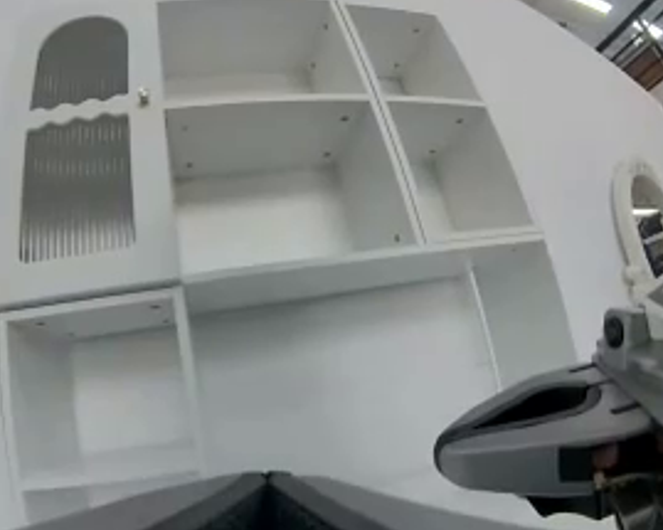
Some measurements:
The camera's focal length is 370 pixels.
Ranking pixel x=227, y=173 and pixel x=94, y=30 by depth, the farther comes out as pixel x=227, y=173.
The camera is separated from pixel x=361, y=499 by 3.7 inches.
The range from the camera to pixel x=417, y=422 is 32.2 inches.
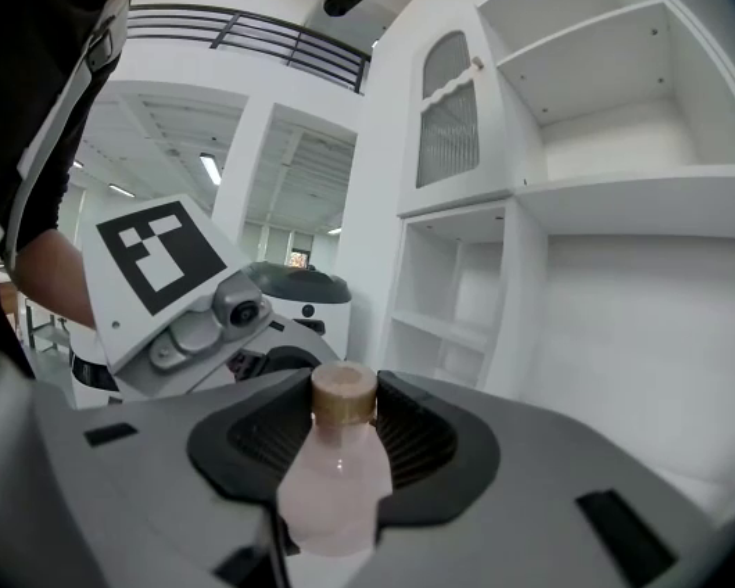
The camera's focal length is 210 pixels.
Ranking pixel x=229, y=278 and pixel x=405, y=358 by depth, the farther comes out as pixel x=405, y=358.
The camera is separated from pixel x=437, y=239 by 22.9 inches.
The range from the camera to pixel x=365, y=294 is 47.4 inches.
